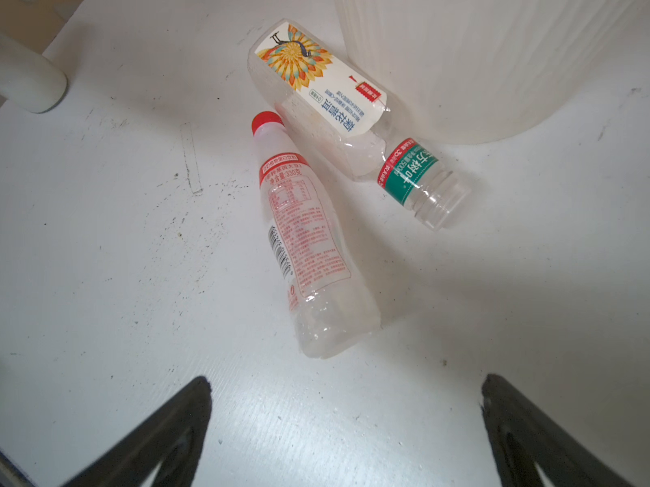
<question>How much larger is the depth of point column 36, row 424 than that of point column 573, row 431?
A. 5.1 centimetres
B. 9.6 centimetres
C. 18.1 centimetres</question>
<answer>B</answer>
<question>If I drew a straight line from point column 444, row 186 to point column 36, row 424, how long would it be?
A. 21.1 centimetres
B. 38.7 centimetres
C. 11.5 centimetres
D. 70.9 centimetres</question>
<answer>B</answer>
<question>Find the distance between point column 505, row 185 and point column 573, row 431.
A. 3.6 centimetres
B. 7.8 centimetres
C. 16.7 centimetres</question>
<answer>C</answer>
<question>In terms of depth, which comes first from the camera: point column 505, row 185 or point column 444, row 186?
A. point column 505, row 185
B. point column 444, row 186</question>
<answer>B</answer>
